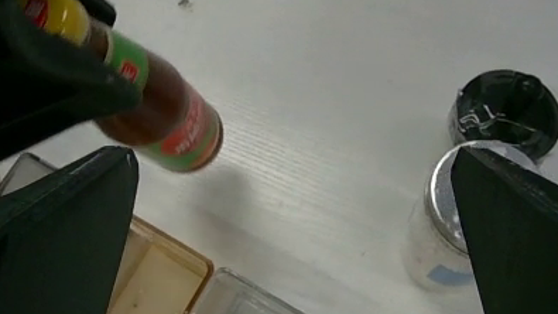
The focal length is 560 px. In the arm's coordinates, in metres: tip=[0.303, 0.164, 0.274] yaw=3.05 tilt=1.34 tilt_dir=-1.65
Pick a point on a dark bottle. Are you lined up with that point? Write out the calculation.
Dark bottle: at (175, 129)
Spot straight below the gripper: (326, 291)
Gap right in the image ≈ -0.079 m
Gap up in the image ≈ 0.072 m
Image right, in the arm's axes = (cos(yaw), sin(yaw)) = (cos(3.05), sin(3.05)) = (-0.996, 0.091)
Image up, in the arm's axes = (-sin(yaw), cos(yaw)) = (-0.091, -0.996)
Move = gap right × image right + gap up × image up = -0.079 × (-0.996, 0.091) + 0.072 × (-0.091, -0.996) = (0.072, -0.079) m
New position = tip + move = (0.303, 0.164) + (0.072, -0.079) = (0.375, 0.085) m
Distance to move = √(0.072² + (-0.079)²) = 0.107 m
Lined up (within 0.02 m)? 0.107 ≥ 0.02, so no
